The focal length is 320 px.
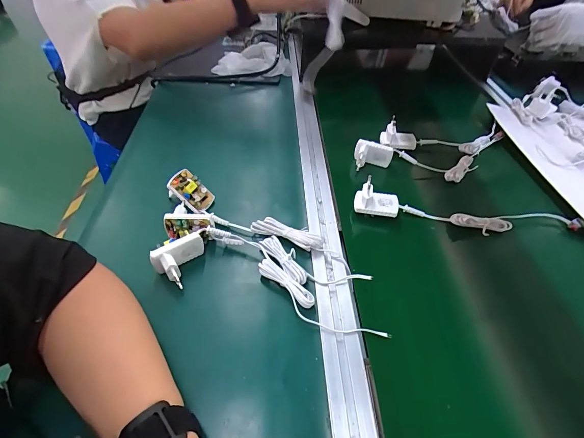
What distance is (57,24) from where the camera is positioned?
30.22 inches

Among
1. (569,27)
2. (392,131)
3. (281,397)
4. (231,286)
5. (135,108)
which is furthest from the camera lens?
(135,108)

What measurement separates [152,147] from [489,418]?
1.042 metres

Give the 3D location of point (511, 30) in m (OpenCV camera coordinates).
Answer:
(0.614, -0.527, 0.904)

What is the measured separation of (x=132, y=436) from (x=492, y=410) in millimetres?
409

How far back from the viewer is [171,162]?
1.039m

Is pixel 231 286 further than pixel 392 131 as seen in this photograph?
No

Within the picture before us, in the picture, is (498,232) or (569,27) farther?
(569,27)

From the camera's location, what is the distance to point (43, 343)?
0.882 ft

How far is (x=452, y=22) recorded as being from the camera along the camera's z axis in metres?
0.740

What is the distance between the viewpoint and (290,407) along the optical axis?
0.307m

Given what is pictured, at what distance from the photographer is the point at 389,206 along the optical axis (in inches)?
17.96

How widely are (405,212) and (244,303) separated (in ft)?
0.875

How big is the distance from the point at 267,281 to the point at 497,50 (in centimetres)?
75.7

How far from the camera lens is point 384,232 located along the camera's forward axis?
477mm

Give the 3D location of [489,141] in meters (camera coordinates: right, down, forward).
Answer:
(0.370, -0.145, 0.606)

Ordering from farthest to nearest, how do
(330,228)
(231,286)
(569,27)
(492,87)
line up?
(492,87), (569,27), (330,228), (231,286)

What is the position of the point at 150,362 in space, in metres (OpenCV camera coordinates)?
(-0.116, 0.118, 0.265)

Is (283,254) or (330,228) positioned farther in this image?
(330,228)

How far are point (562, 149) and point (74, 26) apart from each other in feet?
3.412

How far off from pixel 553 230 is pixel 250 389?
18.12 inches

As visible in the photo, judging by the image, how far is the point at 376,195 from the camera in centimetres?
47.0

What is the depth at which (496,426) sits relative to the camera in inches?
15.55
